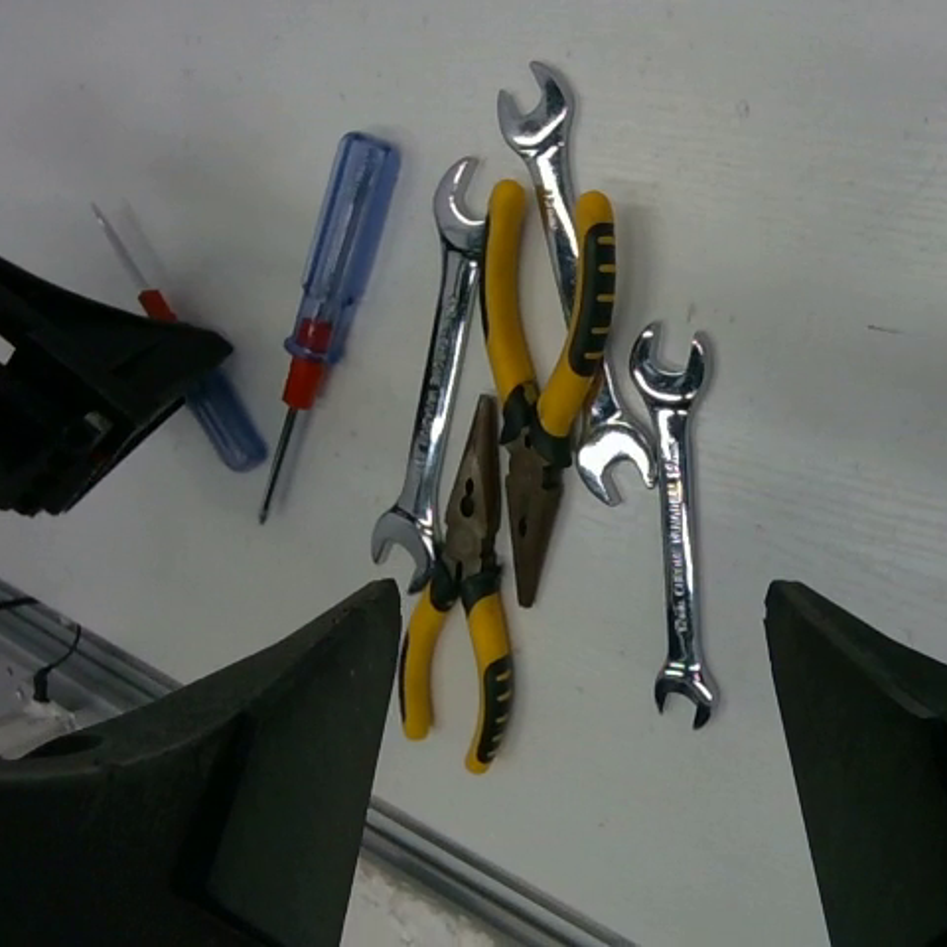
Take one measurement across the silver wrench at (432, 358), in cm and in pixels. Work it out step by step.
True span ≈ 16.3 cm
Opposite edges: (403, 545), (465, 157)
Span in the image = √((465 - 403)² + (545 - 157)²) = 393 px
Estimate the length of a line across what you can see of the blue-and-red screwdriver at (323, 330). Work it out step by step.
True span ≈ 2.1 cm
Opposite edges: (297, 323), (346, 337)
Span in the image = √((346 - 297)² + (337 - 323)²) = 51 px
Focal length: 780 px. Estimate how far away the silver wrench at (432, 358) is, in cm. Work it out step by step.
Distance from the camera = focal length × true span / span in the image = 780 × 16.3 / 393 = 32.4 cm
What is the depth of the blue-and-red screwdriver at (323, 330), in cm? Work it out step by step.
Distance from the camera = focal length × true span / span in the image = 780 × 2.1 / 51 = 32.1 cm
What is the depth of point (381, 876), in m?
0.401
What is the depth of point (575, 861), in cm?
34.0
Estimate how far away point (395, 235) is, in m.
0.317
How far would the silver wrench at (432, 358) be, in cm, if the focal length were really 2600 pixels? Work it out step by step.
Distance from the camera = focal length × true span / span in the image = 2600 × 16.3 / 393 = 107.8 cm
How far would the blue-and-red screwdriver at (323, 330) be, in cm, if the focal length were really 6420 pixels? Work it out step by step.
Distance from the camera = focal length × true span / span in the image = 6420 × 2.1 / 51 = 264.4 cm
